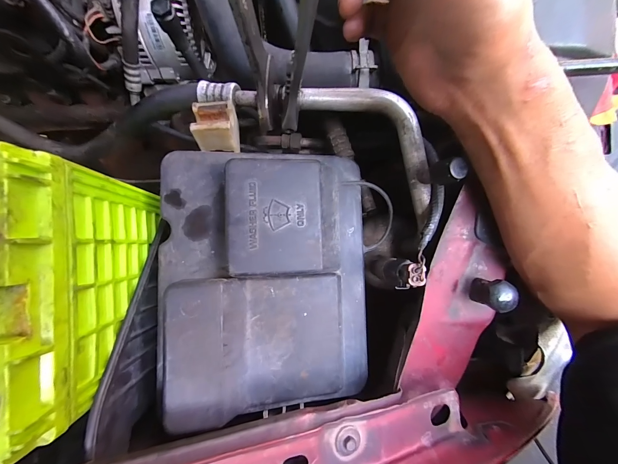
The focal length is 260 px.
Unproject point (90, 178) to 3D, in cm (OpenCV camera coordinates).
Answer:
(-15.9, -3.8, 19.0)

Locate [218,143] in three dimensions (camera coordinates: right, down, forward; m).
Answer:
(-0.083, -0.080, 0.238)

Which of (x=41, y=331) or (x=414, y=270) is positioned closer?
(x=41, y=331)

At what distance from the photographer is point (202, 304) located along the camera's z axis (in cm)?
20.8

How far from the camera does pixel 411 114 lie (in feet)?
0.73

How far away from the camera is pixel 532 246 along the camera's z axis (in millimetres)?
193

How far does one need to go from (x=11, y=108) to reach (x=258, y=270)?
0.65 metres

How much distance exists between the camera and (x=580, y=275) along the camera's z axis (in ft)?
0.61

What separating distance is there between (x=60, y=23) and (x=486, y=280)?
0.51 m

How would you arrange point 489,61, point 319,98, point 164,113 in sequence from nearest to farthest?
point 489,61 → point 319,98 → point 164,113

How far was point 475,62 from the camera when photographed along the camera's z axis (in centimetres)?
13.2

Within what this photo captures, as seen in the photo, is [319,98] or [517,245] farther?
[319,98]

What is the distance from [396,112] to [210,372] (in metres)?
0.26

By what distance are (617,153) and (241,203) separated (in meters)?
0.39

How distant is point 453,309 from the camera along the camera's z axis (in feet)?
0.77

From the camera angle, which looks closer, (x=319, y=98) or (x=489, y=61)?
(x=489, y=61)

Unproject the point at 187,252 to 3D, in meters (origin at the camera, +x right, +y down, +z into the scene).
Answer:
(-0.109, 0.018, 0.236)

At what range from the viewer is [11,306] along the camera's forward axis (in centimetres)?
14.6

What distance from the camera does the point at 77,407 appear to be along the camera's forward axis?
0.550 feet

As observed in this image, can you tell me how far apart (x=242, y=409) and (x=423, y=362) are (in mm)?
165

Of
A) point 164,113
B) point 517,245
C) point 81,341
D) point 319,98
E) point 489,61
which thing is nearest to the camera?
point 489,61

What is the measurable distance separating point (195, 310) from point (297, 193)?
0.12 m

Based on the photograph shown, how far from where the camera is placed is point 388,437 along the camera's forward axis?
0.656 ft
